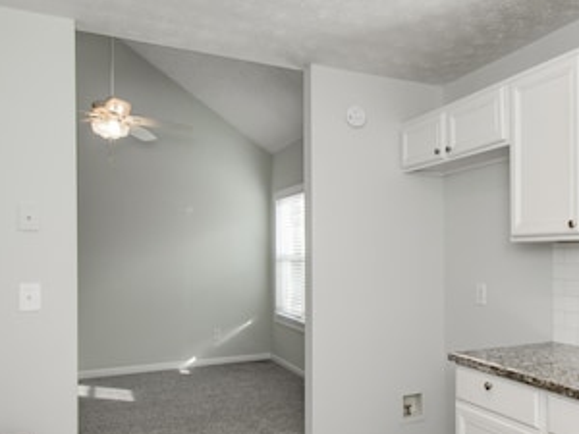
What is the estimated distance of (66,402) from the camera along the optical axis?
297 cm

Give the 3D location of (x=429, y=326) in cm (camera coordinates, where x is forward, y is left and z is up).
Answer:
(362, -96, -75)

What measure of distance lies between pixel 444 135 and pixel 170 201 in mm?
4694

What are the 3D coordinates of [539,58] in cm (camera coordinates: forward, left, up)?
(290, -139, 88)

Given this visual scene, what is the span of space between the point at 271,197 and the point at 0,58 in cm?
484

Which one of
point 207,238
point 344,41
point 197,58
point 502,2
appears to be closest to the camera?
point 502,2

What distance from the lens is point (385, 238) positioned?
3.57 metres

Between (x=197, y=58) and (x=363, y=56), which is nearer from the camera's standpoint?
(x=363, y=56)

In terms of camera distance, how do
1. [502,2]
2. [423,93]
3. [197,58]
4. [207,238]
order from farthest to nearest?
[207,238] > [197,58] > [423,93] > [502,2]

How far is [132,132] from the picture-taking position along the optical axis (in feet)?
18.1

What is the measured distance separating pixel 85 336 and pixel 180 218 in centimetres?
170

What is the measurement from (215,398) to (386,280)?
287 cm

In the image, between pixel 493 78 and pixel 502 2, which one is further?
pixel 493 78

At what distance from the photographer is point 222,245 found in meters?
7.37

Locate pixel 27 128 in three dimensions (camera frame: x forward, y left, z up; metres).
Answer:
(3.02, 1.20, 0.41)

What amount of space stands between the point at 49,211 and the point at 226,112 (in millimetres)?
4438

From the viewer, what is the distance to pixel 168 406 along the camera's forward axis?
5.47 meters

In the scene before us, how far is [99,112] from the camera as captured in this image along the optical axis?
4982mm

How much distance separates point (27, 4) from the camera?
2.99 m

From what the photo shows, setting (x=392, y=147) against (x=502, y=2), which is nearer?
(x=502, y=2)

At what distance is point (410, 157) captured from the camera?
3.51 metres

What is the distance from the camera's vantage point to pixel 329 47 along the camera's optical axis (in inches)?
127

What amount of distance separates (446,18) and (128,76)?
513cm
